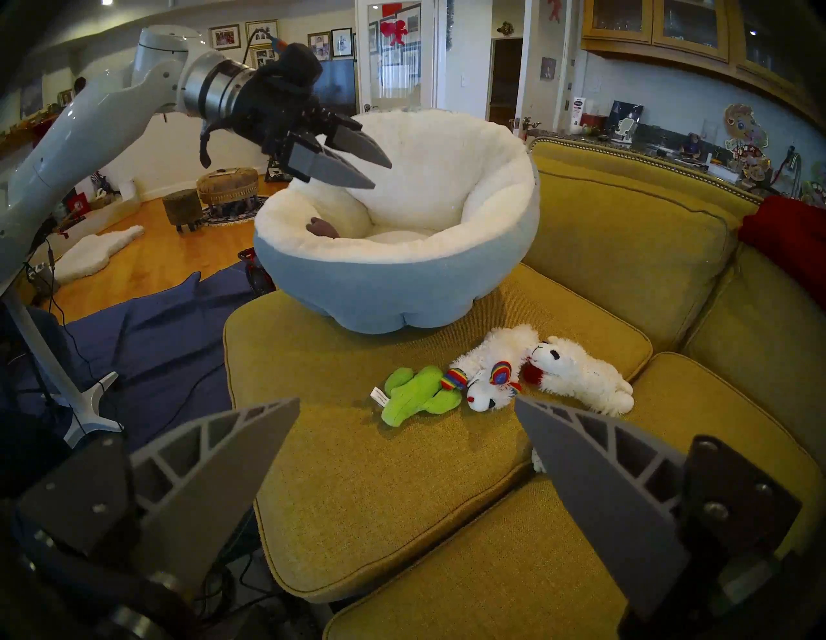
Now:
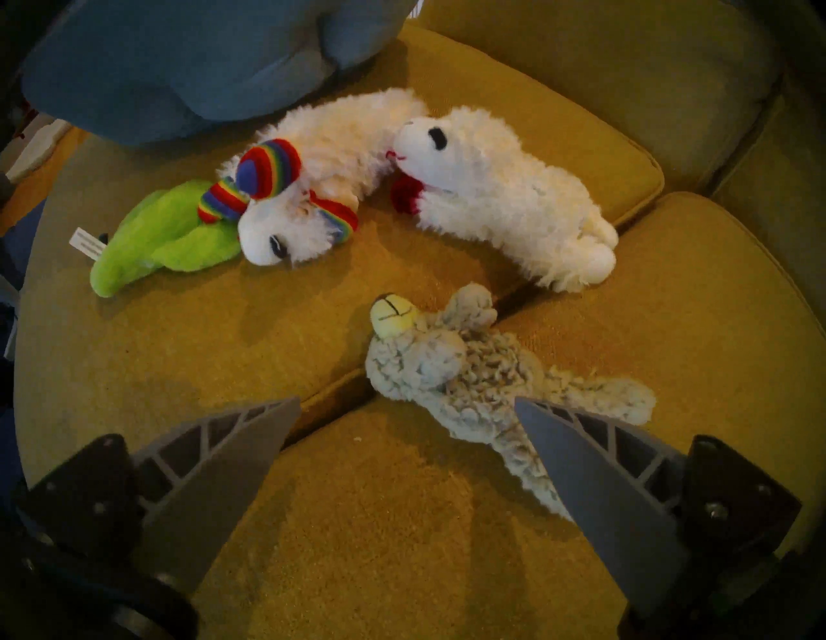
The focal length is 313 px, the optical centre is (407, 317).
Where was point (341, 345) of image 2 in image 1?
[515, 450]
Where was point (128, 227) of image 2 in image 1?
[404, 389]
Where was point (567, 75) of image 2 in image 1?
[587, 284]
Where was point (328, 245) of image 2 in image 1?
[509, 402]
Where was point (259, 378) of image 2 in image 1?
[481, 468]
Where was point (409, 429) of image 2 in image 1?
hidden
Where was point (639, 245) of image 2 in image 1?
[643, 389]
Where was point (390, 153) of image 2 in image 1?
[528, 357]
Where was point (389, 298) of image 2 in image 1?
hidden
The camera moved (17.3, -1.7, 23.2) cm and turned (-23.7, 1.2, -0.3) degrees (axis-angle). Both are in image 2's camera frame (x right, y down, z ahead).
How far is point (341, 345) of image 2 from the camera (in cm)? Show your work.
Match in image 1: (515, 450)
Lens distortion: small
Corrected for the turn = (515, 450) rotated by (23.7, -1.2, 0.3) degrees = (499, 313)
Shift in x = 499 - 341 = 158 px
Pixels from centre = 499 - 407 = 92 px
Depth = (focal length * move right - pixels from centre * move ahead) / shift = (313 * 17.3 - 92 * 23.2) / 158 = (5414.9 - 2134.4) / 158 = 3280.5 / 158 = 20.8 cm
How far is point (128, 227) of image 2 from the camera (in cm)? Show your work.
Match in image 1: (404, 389)
Lens distortion: too large to triangulate
Estimated depth: about 17.6 cm
